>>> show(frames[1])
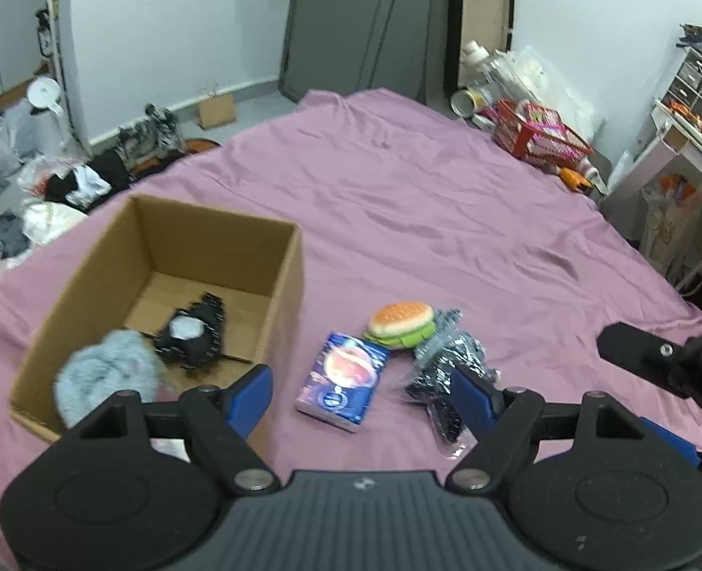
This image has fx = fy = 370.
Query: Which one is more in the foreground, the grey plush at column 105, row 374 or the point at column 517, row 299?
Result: The grey plush at column 105, row 374
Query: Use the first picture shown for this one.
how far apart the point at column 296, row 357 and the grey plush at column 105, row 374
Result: 14.7 cm
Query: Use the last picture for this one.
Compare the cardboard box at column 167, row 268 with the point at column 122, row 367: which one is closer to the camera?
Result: The point at column 122, row 367
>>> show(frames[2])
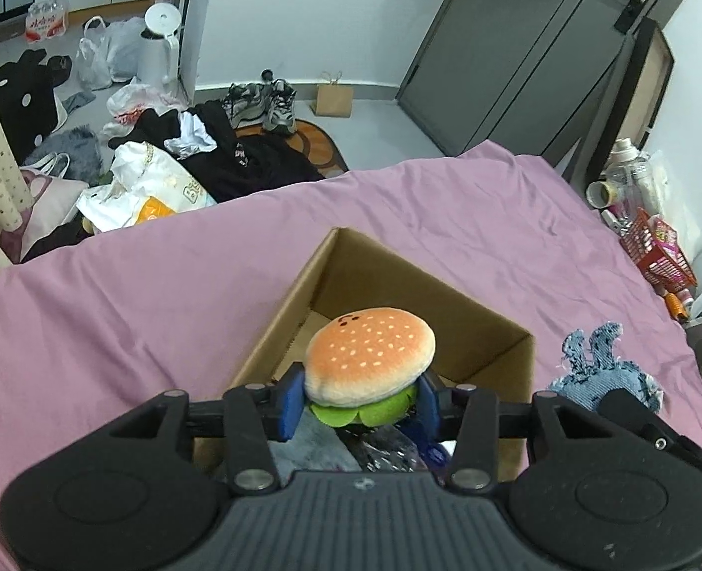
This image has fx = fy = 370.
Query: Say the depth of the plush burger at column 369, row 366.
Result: 12.3 cm
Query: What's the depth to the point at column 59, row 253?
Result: 22.1 cm
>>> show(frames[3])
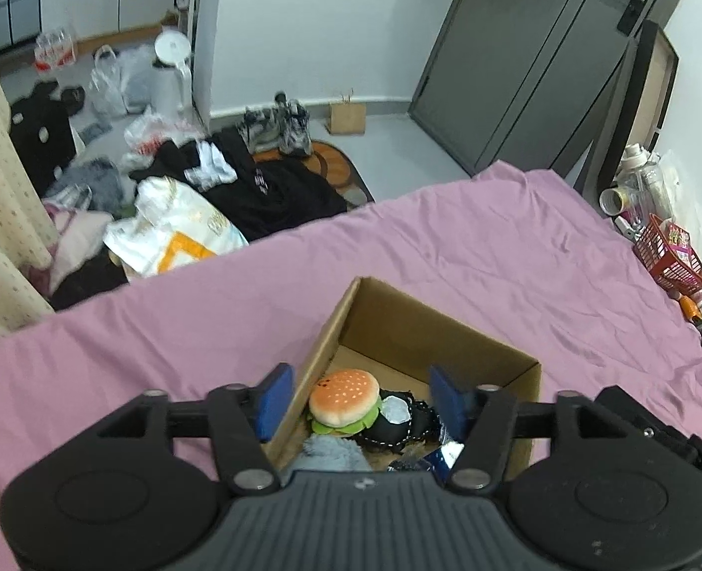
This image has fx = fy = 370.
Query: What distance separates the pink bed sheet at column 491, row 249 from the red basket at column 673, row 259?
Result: 39.4 cm
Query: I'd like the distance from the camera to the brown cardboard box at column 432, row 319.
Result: 24.7 cm
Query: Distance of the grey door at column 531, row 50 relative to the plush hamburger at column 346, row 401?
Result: 123.5 cm
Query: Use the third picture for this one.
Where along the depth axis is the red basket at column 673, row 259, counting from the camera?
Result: 45.9 cm
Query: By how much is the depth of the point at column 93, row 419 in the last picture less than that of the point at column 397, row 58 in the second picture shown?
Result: 105.1 cm
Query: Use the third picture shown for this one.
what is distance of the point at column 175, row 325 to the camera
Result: 27.4 cm
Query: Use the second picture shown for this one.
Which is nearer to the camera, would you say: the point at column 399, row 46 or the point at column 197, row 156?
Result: The point at column 197, row 156
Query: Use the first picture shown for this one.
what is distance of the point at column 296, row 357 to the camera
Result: 28.8 cm
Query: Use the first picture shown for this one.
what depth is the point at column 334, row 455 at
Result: 24.0 cm
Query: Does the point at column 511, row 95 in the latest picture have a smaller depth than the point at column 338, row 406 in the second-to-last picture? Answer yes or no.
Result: No
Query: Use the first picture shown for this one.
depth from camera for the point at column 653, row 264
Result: 68.0 cm
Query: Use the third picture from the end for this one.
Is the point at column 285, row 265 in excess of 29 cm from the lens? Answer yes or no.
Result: No
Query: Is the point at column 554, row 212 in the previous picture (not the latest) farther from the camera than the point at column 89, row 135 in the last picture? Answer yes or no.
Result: No
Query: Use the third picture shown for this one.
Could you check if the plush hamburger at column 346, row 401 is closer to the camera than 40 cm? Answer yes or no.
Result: Yes
